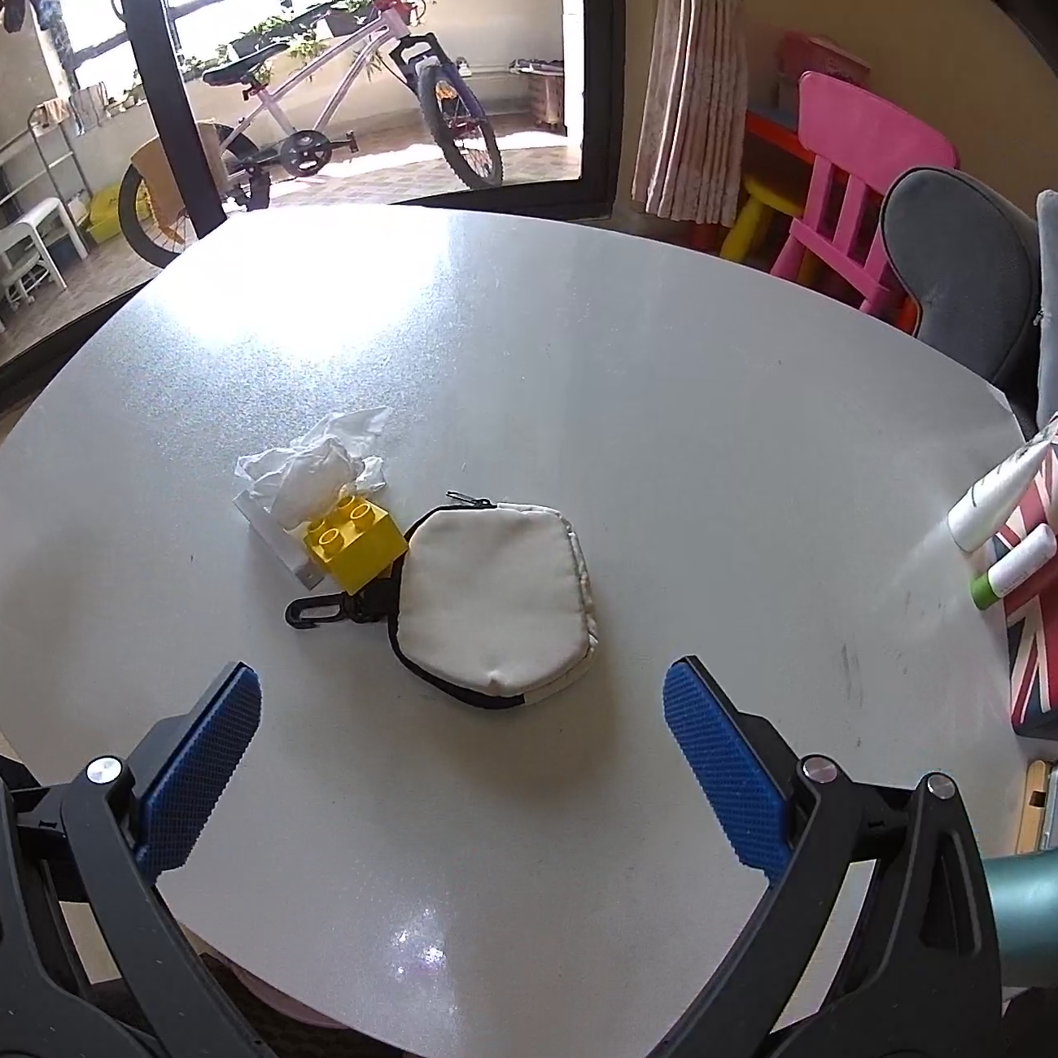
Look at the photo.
Going by the picture, should the white tissue be shifted left or right to make it less off-centre?
right
If a grasp were aimed at the exact centre of this view, on which side of the yellow toy brick at pixel [357, 538] would the gripper close, left or right?
right
